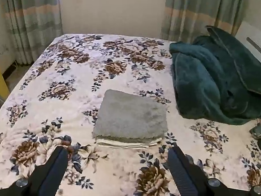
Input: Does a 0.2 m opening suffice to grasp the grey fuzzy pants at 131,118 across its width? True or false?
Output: False.
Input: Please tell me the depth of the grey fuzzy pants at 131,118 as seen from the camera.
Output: 0.681 m.
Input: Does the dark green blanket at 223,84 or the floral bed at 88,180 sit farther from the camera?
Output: The dark green blanket.
